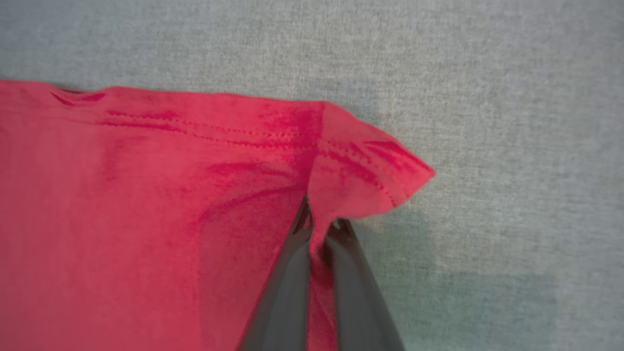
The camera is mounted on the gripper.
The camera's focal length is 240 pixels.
Question: How far from pixel [405, 59] is pixel [84, 316], in meters?
Answer: 0.178 m.

Question: How much is the distance from pixel [339, 208] to pixel [182, 168], in meters?
Answer: 0.063 m.

Question: From the camera, how far is pixel [210, 101], in meters?
Answer: 0.091 m.

Question: What is the Euclidean distance between pixel [210, 101] and pixel [157, 53], in meters?
Answer: 0.032 m.

